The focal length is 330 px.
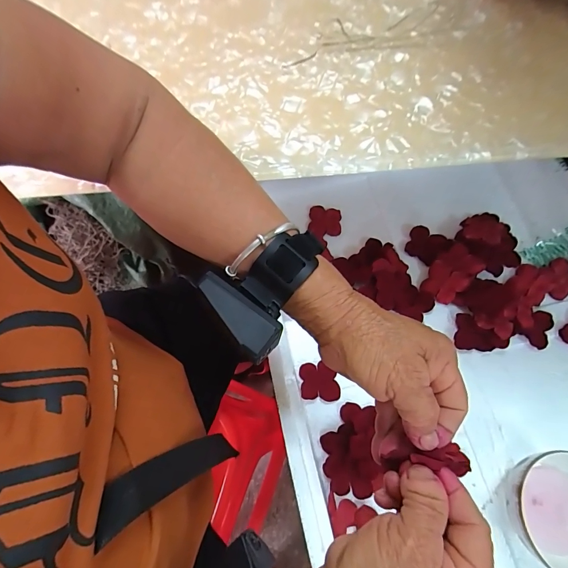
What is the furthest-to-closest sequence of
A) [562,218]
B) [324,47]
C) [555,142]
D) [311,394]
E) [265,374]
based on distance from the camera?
[265,374], [562,218], [311,394], [324,47], [555,142]

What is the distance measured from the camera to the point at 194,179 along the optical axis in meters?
0.22

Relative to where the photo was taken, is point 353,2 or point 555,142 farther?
point 353,2

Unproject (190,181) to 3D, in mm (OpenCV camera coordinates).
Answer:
(-62, -68, 222)

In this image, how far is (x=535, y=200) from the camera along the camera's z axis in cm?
48.1

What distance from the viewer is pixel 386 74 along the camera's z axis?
0.33 metres

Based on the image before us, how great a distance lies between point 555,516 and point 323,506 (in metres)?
0.24

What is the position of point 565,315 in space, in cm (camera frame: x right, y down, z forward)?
(37.1, 4.2, 43.8)

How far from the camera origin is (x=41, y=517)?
0.13m

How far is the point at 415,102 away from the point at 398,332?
0.24 metres

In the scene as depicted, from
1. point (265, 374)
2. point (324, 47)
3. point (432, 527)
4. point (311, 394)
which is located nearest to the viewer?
point (432, 527)

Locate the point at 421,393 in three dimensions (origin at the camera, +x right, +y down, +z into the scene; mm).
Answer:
(84, 67, 204)

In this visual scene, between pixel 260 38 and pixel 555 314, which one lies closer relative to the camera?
pixel 260 38

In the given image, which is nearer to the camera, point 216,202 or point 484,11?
point 216,202

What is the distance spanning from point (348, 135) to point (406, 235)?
23.0 cm

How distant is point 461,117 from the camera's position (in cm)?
31.1

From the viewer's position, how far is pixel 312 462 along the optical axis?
35.5 centimetres

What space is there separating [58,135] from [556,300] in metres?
0.57

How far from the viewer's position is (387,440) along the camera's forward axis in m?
0.25

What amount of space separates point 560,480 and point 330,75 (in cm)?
48.6

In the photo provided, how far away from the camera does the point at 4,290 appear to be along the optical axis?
0.14 metres

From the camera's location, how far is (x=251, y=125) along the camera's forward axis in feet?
1.00

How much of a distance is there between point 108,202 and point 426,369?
0.67 m
